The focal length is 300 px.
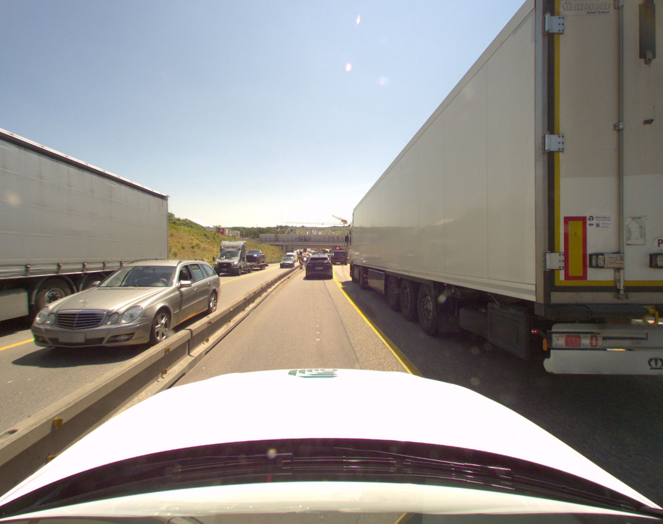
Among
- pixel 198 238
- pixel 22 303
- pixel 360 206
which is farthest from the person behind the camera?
pixel 198 238

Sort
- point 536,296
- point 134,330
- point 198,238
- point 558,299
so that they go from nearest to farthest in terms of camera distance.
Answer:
1. point 558,299
2. point 536,296
3. point 134,330
4. point 198,238

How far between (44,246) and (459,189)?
8.38 metres

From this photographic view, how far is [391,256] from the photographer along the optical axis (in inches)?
323

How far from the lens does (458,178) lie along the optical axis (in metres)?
4.41

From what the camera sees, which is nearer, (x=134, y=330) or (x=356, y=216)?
(x=134, y=330)

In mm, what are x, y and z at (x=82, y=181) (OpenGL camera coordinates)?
(-6576, 2102, -7479)

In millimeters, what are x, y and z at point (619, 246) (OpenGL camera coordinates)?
(2167, 114, -2471)

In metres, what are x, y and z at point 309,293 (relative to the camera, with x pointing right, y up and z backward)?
(-0.93, -1.27, -12.50)

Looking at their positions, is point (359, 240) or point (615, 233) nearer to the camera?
point (615, 233)

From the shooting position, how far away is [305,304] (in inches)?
382

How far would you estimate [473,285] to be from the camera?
404 centimetres

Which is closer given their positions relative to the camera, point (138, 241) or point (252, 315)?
point (252, 315)

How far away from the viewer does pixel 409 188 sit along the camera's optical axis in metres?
6.59

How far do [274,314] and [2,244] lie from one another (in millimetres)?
5690

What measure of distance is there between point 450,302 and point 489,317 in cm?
73

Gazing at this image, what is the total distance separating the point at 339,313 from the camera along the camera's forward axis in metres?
8.05

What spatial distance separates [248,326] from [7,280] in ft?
17.2

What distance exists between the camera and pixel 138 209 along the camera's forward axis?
995 cm

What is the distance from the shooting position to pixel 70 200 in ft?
23.1

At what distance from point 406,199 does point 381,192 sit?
2.53 meters

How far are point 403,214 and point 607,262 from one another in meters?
4.70

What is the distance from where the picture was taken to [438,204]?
508cm
